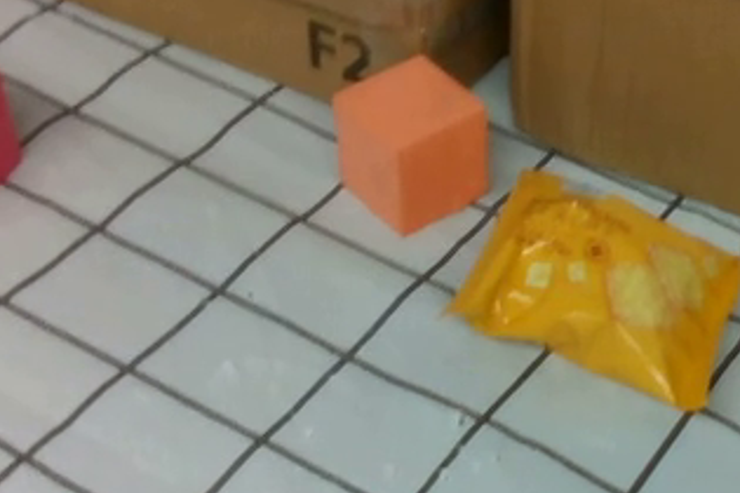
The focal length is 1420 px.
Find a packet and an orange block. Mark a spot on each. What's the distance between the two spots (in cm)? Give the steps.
Packet: pixel (581, 273), depth ~ 40.2 cm
Orange block: pixel (414, 127), depth ~ 42.6 cm
Gap across the image ~ 6.7 cm
Depth gap = 42.6 - 40.2 = 2.4 cm
Straight-line distance = sqrt(gap across the image**2 + depth gap**2) = sqrt(6.7**2 + 2.4**2) = 7.1 cm
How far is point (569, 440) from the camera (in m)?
0.398
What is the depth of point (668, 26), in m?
0.421
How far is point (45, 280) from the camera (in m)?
0.421
